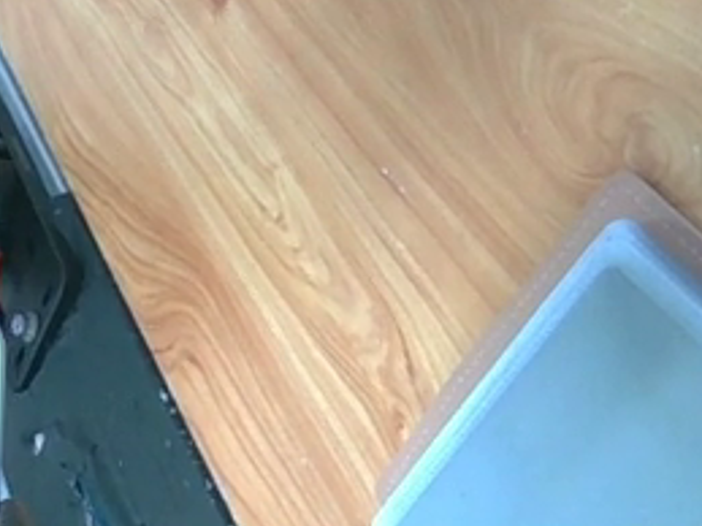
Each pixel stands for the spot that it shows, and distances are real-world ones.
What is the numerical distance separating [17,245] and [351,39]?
0.23 meters

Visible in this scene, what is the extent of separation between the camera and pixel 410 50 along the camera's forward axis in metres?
0.34

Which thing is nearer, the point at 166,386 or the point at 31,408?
the point at 166,386

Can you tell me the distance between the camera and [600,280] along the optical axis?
0.26 metres

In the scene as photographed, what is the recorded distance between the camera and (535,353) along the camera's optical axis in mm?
266

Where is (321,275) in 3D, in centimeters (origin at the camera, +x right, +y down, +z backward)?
(-1.0, 0.4, -36.0)

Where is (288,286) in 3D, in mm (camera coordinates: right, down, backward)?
(-20, 7, -372)

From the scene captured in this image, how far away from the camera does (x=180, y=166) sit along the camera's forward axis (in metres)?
0.44

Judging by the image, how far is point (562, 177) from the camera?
29.4cm

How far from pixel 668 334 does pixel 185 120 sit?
235mm

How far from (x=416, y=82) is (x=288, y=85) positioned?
2.37 inches

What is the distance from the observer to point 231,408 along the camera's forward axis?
0.39 metres

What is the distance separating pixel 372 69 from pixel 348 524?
0.13 metres

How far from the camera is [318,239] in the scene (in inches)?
14.27

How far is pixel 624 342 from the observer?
0.826ft

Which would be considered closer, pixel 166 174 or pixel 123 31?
pixel 166 174

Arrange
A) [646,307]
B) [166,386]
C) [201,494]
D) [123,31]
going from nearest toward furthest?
[646,307]
[201,494]
[166,386]
[123,31]

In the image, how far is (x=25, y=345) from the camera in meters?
0.50

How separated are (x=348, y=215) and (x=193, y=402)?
9.4 centimetres

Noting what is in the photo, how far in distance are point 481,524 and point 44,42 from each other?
0.38m

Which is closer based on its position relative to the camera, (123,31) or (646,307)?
(646,307)

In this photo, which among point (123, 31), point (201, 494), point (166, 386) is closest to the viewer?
point (201, 494)

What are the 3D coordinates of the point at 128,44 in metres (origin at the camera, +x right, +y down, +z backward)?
(-0.092, -0.091, -0.486)
